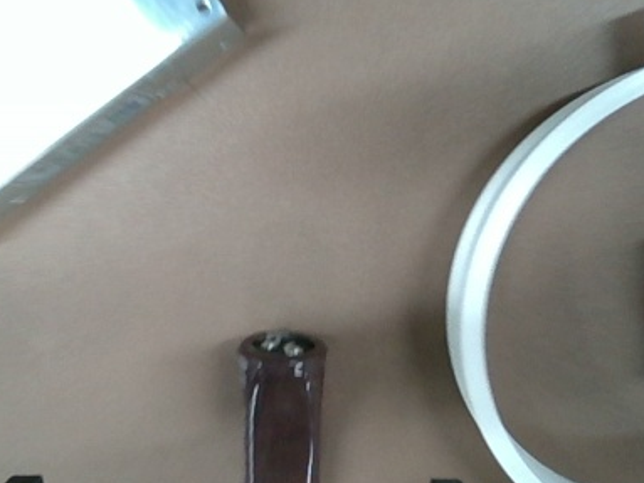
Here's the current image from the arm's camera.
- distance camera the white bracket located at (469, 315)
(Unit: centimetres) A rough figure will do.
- Around 21 centimetres.
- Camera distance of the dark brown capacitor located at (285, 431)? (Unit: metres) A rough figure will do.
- Around 0.21 metres.
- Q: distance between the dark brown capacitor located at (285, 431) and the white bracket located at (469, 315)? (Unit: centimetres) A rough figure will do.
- Around 7 centimetres.
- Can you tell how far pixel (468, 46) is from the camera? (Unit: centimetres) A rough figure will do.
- Around 22 centimetres.
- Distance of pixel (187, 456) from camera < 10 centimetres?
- Nope.
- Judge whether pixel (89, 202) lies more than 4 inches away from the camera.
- Yep.
